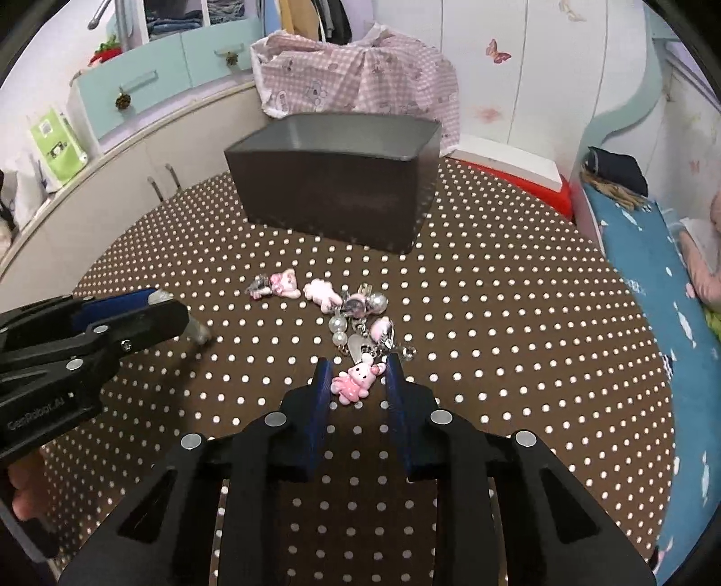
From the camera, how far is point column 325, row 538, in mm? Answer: I'd estimate 84 millimeters.
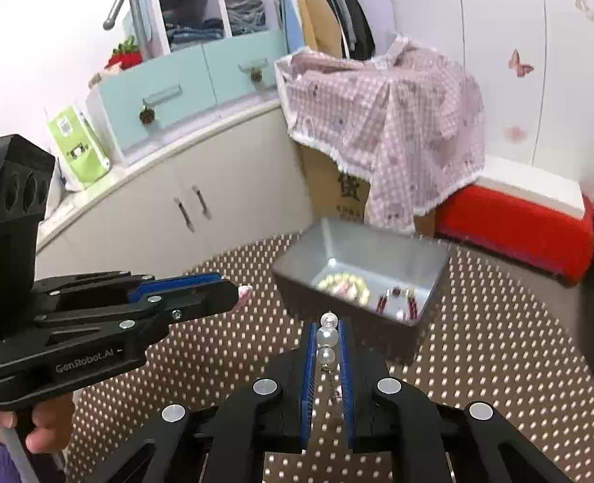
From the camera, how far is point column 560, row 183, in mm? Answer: I'd estimate 911 millimeters.
